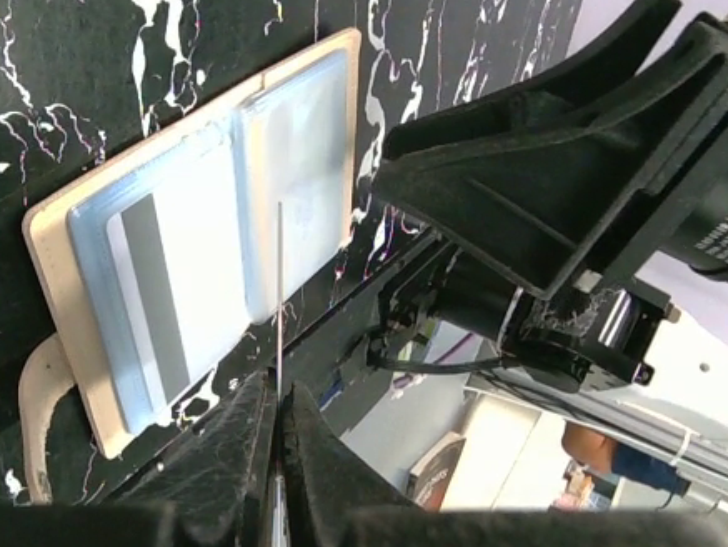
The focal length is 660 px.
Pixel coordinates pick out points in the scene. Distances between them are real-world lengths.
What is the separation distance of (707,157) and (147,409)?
20.6 cm

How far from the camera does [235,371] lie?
11.30 inches

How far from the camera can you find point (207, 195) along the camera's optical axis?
211 mm

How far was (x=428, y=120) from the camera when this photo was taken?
0.291 metres

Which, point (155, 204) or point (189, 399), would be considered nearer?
point (155, 204)

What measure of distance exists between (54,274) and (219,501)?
114mm

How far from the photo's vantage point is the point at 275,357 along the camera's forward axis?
32.0cm

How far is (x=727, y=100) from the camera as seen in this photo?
0.214 m

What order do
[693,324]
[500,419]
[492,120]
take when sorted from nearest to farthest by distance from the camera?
1. [492,120]
2. [693,324]
3. [500,419]

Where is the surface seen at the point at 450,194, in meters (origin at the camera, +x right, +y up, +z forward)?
(0.032, 0.030, 0.254)

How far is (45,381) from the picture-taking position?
0.591 ft

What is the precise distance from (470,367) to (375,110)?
0.202m

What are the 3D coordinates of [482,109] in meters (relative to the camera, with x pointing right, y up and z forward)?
(0.048, 0.068, 0.283)

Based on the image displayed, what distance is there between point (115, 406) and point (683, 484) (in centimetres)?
76.8

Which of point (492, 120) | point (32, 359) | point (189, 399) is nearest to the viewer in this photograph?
point (32, 359)

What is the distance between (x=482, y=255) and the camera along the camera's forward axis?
25.9 centimetres

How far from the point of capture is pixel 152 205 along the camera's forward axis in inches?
7.43

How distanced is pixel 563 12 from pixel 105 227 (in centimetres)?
50.0

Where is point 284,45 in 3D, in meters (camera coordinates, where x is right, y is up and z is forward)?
(-0.029, 0.080, 0.232)

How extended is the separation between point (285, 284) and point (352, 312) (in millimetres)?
118

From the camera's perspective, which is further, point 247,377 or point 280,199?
point 247,377

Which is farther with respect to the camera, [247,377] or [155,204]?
[247,377]

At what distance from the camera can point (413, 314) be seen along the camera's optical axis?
18.37 inches
